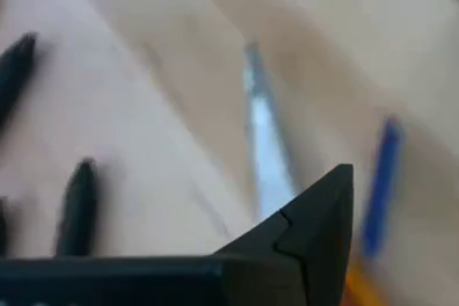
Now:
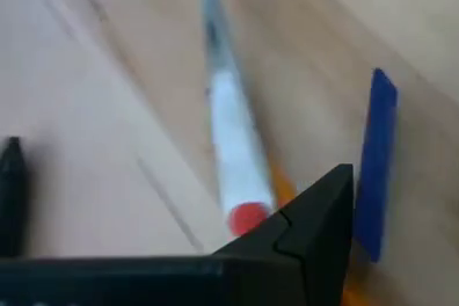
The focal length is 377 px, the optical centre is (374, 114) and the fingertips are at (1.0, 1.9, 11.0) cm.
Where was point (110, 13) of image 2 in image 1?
[164, 59]
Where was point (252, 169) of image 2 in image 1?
[285, 188]
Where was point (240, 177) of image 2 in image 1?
[275, 194]
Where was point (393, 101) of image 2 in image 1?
[398, 138]
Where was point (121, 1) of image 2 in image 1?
[173, 50]
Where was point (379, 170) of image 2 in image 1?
[384, 190]
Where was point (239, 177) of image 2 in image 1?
[274, 194]
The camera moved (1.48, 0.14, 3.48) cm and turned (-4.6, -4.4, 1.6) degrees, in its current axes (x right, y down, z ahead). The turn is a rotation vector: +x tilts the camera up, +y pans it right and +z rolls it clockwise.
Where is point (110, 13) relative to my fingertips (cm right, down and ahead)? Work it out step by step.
Match in image 1: (164, 59)
Lens distortion: small
Corrected for the turn = (164, 59) rotated by (4.6, 4.4, -1.6) degrees = (196, 36)
Parallax in x = 196 - 110 = 86 px
Pixels from centre = 196 - 374 = -178 px
Depth = (focal length * move right - pixels from centre * move ahead) / parallax = (377 * 1.48 - (-178) * 3.48) / 86 = (557.96 - (-619.44)) / 86 = 1177.4 / 86 = 13.7 cm
Right of the camera = (x - centre x) * depth / focal length = (110 - 374) * 13.7 / 377 = -9.6 cm
Down from the camera = (y - centre y) * depth / focal length = (13 - 114) * 13.7 / 377 = -3.7 cm
From the fingertips = (right, down, depth) - fingertips = (-9.6, -3.7, 13.7) - (1.0, 1.9, 11.0) = (-10.6, -5.6, 2.7) cm
If I closed now, would that point be between the fingertips? no
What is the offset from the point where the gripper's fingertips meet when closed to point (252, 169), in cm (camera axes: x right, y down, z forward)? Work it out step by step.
Match in image 1: (285, 188)
Lens distortion: small
Corrected for the turn = (285, 188) rotated by (4.6, 4.4, -1.6) degrees = (318, 158)
Parallax in x = 318 - 252 = 66 px
Pixels from centre = 318 - 374 = -56 px
Depth = (focal length * move right - pixels from centre * move ahead) / parallax = (377 * 1.48 - (-56) * 3.48) / 66 = (557.96 - (-194.88)) / 66 = 752.84 / 66 = 11.4 cm
Right of the camera = (x - centre x) * depth / focal length = (252 - 374) * 11.4 / 377 = -3.7 cm
Down from the camera = (y - centre y) * depth / focal length = (169 - 114) * 11.4 / 377 = 1.7 cm
From the fingertips = (right, down, depth) - fingertips = (-3.7, 1.7, 11.4) - (1.0, 1.9, 11.0) = (-4.7, -0.2, 0.4) cm
If I closed now, would that point be between the fingertips? maybe
